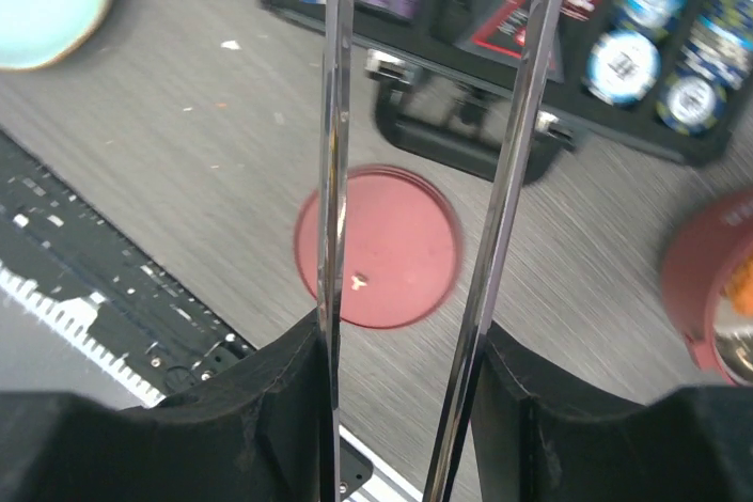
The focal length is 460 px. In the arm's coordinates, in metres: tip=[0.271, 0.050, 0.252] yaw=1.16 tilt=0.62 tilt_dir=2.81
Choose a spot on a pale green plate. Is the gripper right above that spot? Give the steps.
Pale green plate: pixel (19, 32)
Where the gripper would land: (421, 211)
Offset right in the image ≈ -0.316 m
Offset up in the image ≈ 0.139 m
Image right, in the arm's axes = (cos(yaw), sin(yaw)) = (cos(1.16), sin(1.16)) = (0.399, 0.917)
Image up, in the arm's axes = (-sin(yaw), cos(yaw)) = (-0.917, 0.399)
Move = offset right × image right + offset up × image up = -0.316 × (0.399, 0.917) + 0.139 × (-0.917, 0.399) = (-0.254, -0.234) m
New position = tip + move = (0.271, 0.050) + (-0.254, -0.234) = (0.017, -0.184) m
Distance to move = √((-0.254)² + (-0.234)²) = 0.345 m
Lined up (within 0.02 m)? 0.345 ≥ 0.02, so no
